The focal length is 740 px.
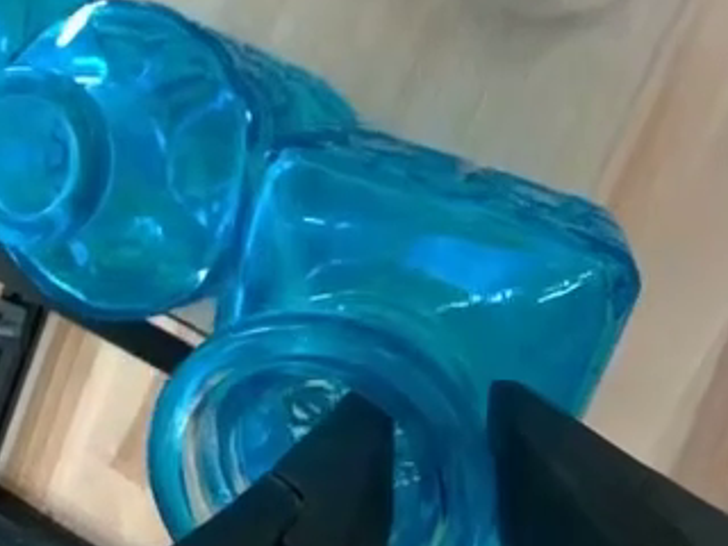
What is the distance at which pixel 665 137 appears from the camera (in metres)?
0.327

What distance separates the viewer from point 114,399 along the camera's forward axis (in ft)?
1.371

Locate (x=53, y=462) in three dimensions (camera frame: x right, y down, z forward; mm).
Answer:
(-182, 112, 435)

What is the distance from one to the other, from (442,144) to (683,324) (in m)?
0.185

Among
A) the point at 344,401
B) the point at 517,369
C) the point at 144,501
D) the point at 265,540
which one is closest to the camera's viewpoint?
the point at 265,540

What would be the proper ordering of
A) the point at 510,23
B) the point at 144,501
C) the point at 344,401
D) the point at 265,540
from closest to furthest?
1. the point at 265,540
2. the point at 344,401
3. the point at 510,23
4. the point at 144,501

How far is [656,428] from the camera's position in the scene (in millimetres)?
340

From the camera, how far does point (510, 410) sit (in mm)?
93

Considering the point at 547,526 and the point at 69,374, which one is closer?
the point at 547,526

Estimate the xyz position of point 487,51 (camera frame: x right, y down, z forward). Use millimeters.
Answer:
(34, -61, 203)

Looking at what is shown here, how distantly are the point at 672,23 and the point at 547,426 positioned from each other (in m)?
0.291

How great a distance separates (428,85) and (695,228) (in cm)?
18.0

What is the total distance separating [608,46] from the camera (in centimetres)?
19.5

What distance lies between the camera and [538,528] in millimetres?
80

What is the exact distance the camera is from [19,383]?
43.3cm

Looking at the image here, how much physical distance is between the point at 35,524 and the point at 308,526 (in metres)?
0.430

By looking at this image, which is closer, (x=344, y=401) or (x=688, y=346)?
(x=344, y=401)

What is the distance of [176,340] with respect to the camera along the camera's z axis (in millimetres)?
202

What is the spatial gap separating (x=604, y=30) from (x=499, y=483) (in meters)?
0.144

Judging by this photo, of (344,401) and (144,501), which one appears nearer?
(344,401)

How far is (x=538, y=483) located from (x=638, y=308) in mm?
279

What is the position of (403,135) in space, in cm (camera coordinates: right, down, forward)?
(1.2, -3.9, 21.2)

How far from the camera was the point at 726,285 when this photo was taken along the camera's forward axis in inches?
12.84
